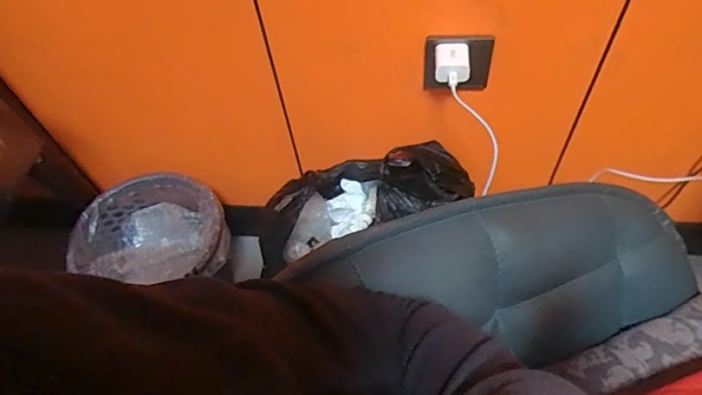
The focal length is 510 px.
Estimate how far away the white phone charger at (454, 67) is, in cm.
63.1
